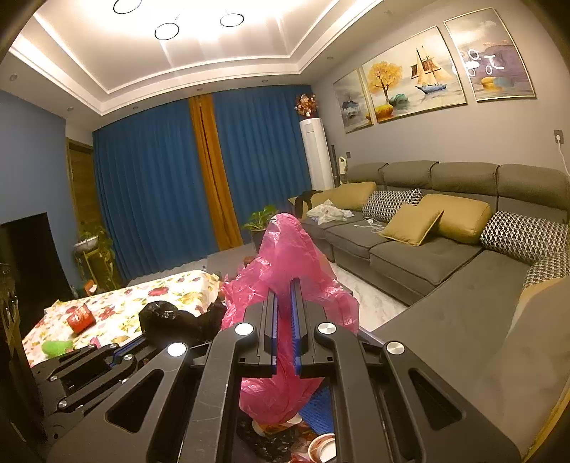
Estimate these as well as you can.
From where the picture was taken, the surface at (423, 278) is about 3.2 feet away.
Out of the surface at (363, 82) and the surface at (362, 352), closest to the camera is the surface at (362, 352).
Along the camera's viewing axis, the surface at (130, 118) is 7.7 feet out.
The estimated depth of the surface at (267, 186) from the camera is 10.4 feet.
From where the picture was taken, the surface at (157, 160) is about 8.6 feet away.
